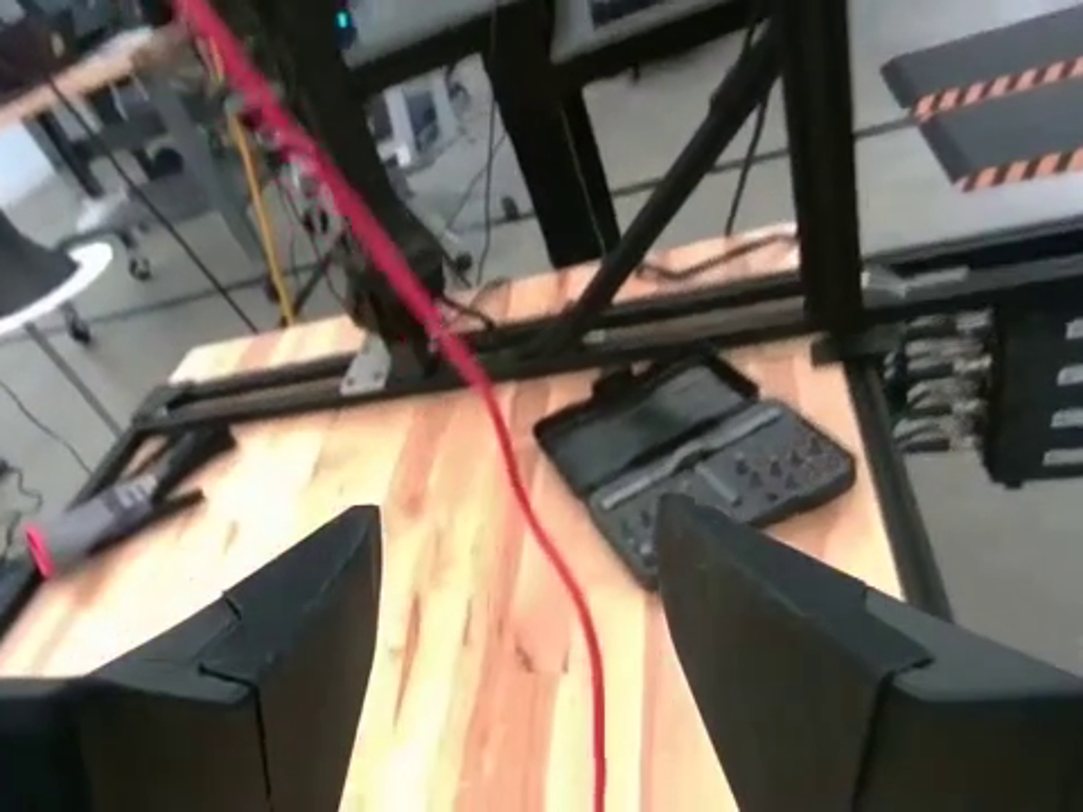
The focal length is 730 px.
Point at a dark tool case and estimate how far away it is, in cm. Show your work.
Position in the image: (675, 431)
Endpoints: (597, 522), (772, 399)
Apparent span = √((772 - 597)² + (522 - 399)²) = 214 px
Real span ≈ 15.6 cm
Distance from the camera = focal length × real span / apparent span = 730 × 15.6 / 214 = 53.2 cm
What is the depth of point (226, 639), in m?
0.064
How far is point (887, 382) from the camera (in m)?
0.566
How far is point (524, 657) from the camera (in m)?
0.461
